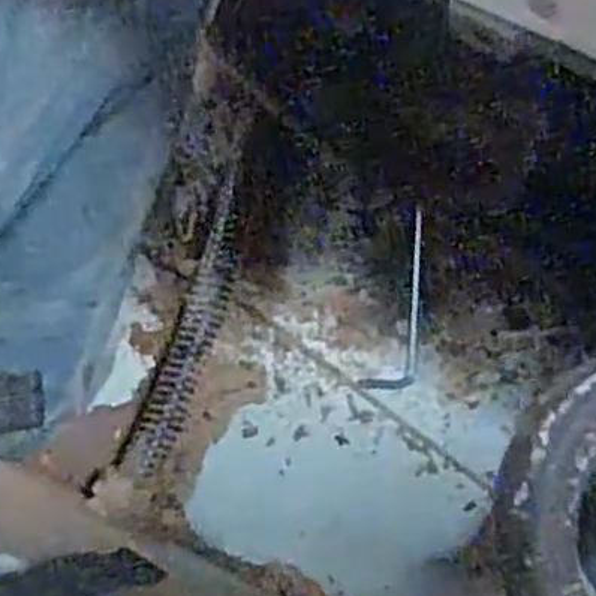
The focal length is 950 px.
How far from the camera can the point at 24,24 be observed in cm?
32.2

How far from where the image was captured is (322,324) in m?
0.64

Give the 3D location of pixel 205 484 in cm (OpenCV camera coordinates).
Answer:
(-5.9, 12.2, 62.9)

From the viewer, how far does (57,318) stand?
509mm

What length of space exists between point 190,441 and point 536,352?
0.776ft

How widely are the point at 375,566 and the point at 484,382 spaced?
5.50 inches

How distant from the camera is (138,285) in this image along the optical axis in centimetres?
65.3

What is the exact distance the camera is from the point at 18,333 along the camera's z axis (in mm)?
512

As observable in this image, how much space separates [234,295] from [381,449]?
142 mm

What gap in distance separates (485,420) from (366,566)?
12.3cm

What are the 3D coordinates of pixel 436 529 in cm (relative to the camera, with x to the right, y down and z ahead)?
(9.1, 15.0, 60.5)

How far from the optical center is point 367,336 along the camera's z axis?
25.09 inches

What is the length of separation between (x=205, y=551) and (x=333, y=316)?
0.17 metres

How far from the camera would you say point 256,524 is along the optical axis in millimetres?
622

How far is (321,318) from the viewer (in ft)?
2.10

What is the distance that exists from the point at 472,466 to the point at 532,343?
9.0cm

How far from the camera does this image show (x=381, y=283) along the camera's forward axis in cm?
63.4

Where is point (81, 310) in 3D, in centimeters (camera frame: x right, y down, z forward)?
(-11.0, 0.7, 50.6)
